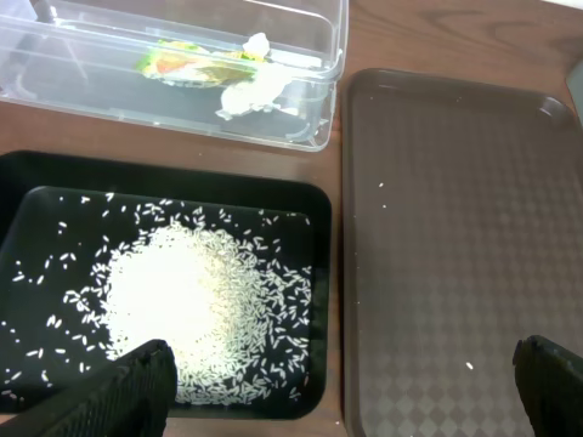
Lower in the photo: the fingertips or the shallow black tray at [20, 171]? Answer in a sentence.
The fingertips are lower in the photo.
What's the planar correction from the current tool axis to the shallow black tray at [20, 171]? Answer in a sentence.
It's 26.2 centimetres left and 3.2 centimetres down.
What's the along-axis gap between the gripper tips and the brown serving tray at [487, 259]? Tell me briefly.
Roughly 26.2 centimetres.
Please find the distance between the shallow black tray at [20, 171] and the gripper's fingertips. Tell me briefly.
Approximately 34.9 centimetres.
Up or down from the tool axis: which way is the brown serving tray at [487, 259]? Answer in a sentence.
You'd move down.
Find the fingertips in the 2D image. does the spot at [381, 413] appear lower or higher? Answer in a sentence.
The spot at [381, 413] is lower in the 2D image.
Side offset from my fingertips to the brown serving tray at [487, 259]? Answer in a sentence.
My estimate is 14.3 centimetres right.
